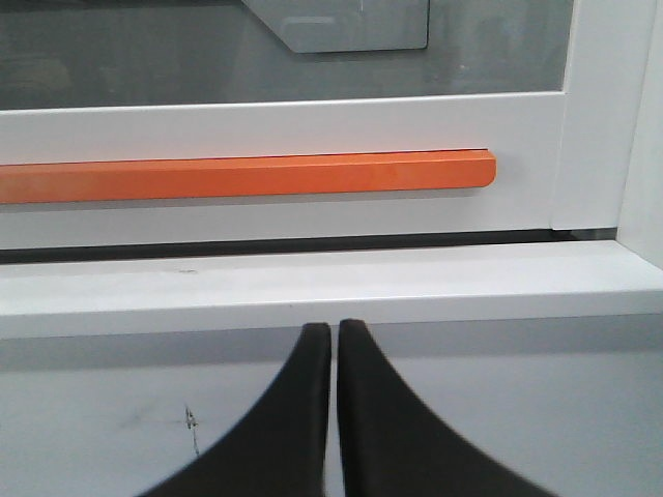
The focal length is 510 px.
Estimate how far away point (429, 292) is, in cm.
35.2
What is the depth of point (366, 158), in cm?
37.1
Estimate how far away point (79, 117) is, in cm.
36.5
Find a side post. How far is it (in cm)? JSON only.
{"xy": [611, 114], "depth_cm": 36.5}
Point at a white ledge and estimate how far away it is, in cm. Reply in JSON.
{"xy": [312, 285], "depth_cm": 36.2}
